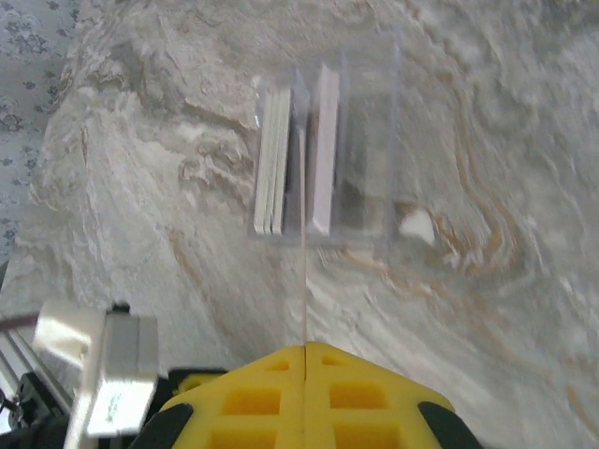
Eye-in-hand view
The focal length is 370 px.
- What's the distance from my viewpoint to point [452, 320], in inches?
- About 7.9 in
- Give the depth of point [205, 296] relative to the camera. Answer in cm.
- About 30.3 cm
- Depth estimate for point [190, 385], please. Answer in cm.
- About 22.4 cm
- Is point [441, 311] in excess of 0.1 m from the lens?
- Yes
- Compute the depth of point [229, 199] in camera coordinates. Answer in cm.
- About 30.1 cm
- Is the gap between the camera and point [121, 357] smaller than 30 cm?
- Yes
